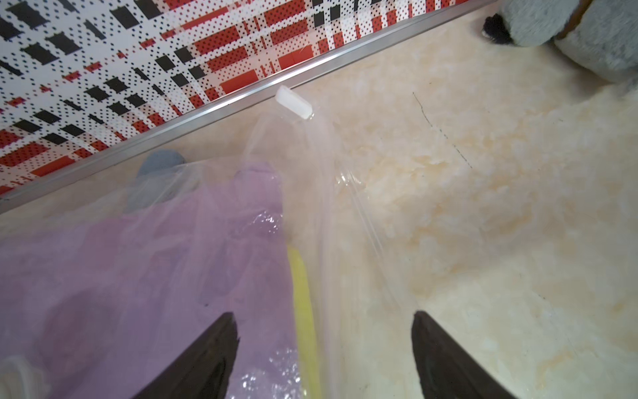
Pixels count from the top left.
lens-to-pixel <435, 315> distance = 0.270 metres
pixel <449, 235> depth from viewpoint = 0.294 metres
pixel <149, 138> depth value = 0.399 metres
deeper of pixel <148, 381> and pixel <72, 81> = pixel <72, 81>
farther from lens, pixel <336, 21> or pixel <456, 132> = pixel <336, 21>
